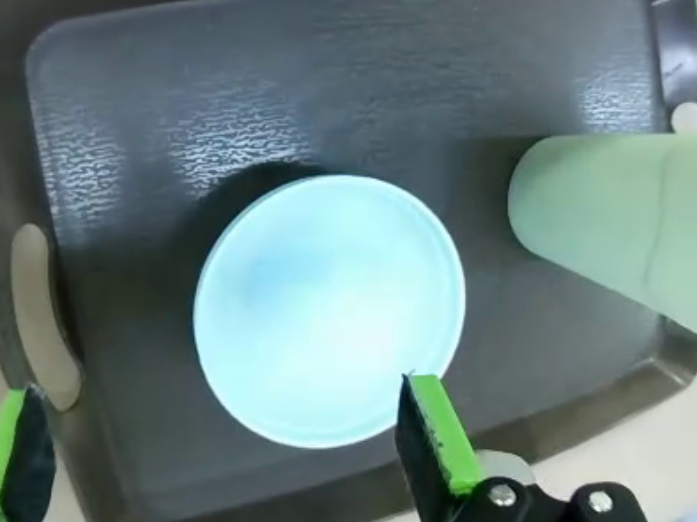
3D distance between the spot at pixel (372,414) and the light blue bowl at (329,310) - 0.05 meters
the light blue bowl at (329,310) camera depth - 0.25 meters
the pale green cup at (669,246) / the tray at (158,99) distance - 0.22 meters
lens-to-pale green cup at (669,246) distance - 0.22 meters
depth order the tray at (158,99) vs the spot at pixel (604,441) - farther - the spot at pixel (604,441)
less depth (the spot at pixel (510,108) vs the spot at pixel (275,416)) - the spot at pixel (275,416)
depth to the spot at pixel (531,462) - 0.35 meters
